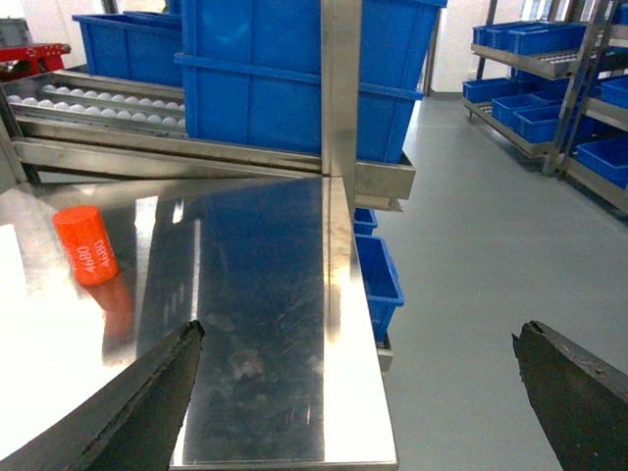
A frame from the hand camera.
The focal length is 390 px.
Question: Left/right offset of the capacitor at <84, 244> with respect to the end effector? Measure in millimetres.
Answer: It's 277 mm left.

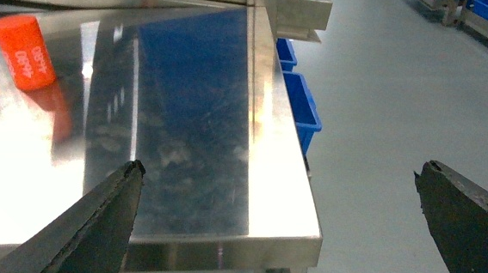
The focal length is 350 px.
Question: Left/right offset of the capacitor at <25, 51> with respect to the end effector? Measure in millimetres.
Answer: It's 279 mm left.

